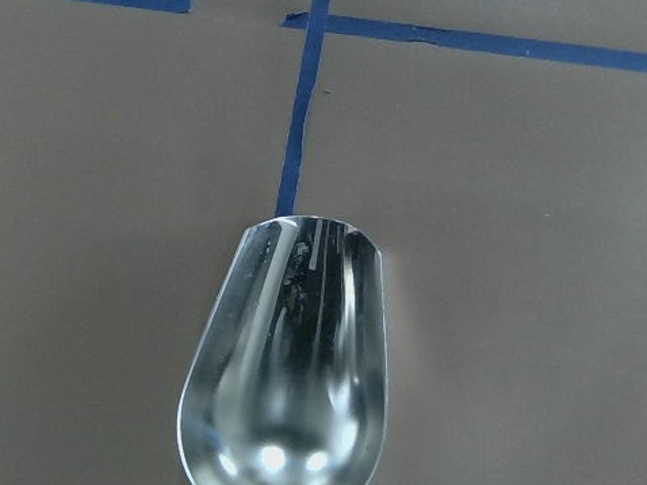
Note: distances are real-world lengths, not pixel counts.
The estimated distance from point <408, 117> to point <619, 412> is 18.7 centimeters.
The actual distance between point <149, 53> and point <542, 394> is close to 28.2 centimeters.
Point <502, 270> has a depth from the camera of 32.8 centimeters.
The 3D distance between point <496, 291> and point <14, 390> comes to 27.2 centimeters.
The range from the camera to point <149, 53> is 35.0 centimeters.
